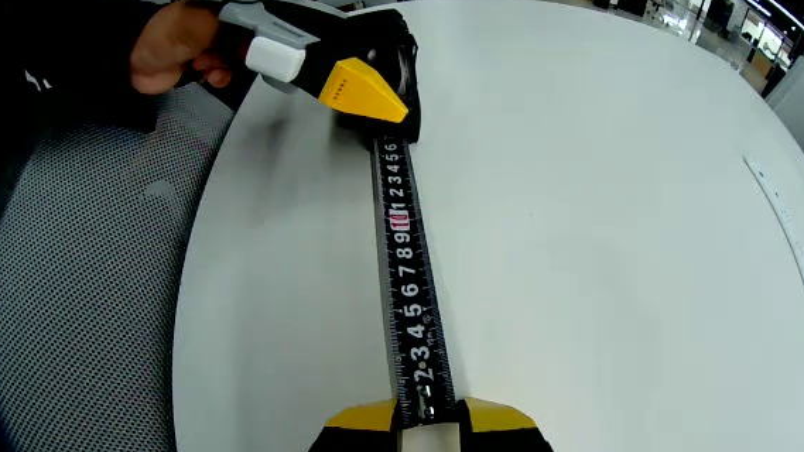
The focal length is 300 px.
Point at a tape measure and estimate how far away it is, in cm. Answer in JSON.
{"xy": [421, 377], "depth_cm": 11.2}
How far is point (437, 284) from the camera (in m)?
0.151
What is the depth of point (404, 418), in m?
0.103
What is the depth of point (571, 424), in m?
0.114
